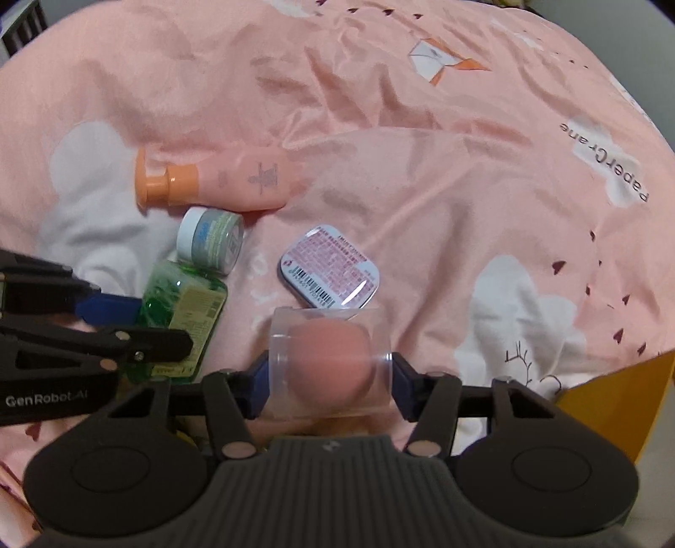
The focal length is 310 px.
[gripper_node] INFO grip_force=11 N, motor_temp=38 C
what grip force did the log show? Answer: 11 N
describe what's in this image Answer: A black gripper holds a clear container with something pink in it over pink printed fabric, with small bottles, a little jar and a labelled tin nearby, and a second gripper at the left.
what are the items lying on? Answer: Pink printed fabric, like bedding
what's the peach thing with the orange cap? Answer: It looks like a small pump or squeeze bottle.
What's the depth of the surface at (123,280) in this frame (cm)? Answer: 16.8 cm or so.
